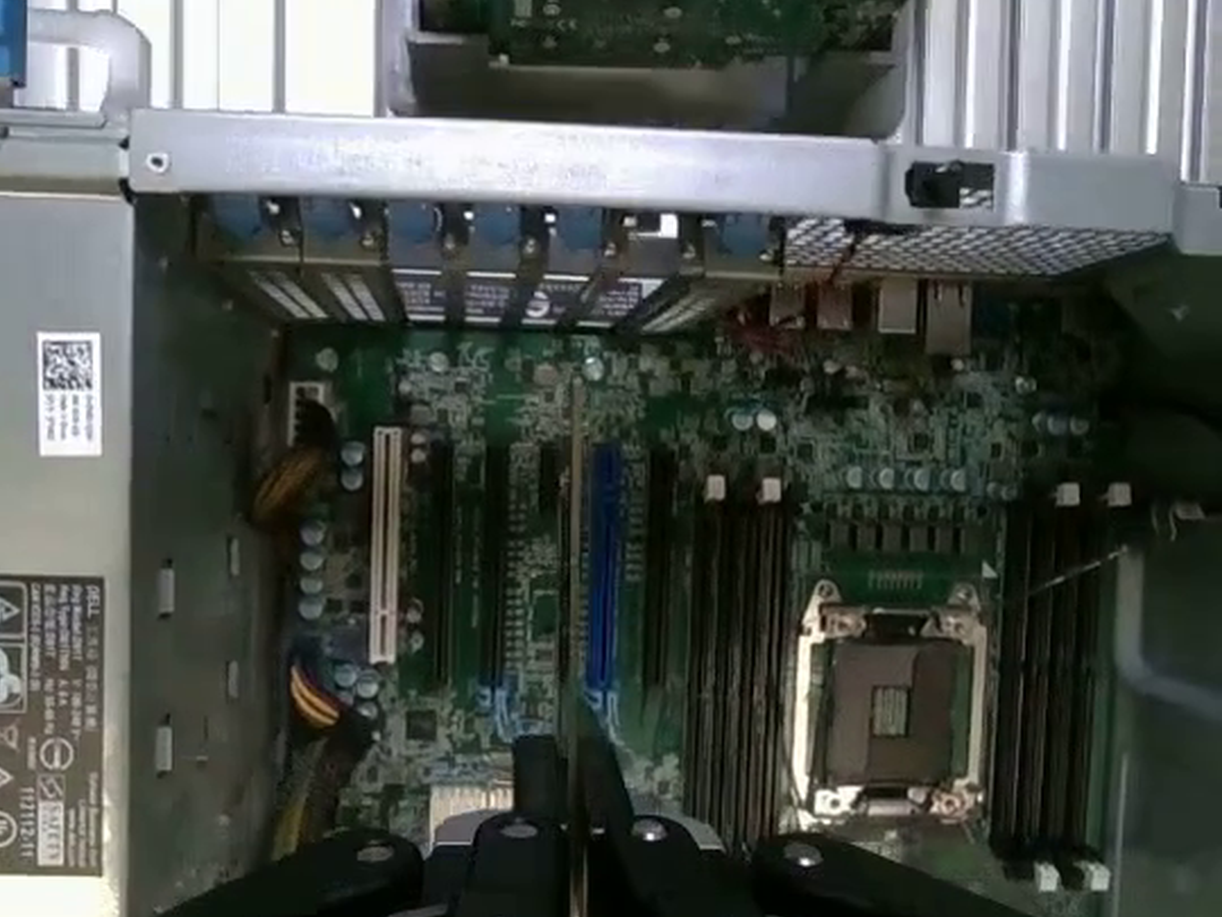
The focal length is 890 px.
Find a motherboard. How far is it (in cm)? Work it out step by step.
Position in the image: (777, 535)
Endpoints: (292, 559), (1094, 611)
Span in pixels = sqrt((1094 - 292)^2 + (611 - 559)^2) = 804 px
Actual span: about 31.3 cm
Distance = focal length * actual span / span in pixels = 890 * 31.3 / 804 = 34.6 cm
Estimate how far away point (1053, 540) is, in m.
0.35
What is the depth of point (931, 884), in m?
0.09
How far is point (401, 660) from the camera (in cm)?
34.0
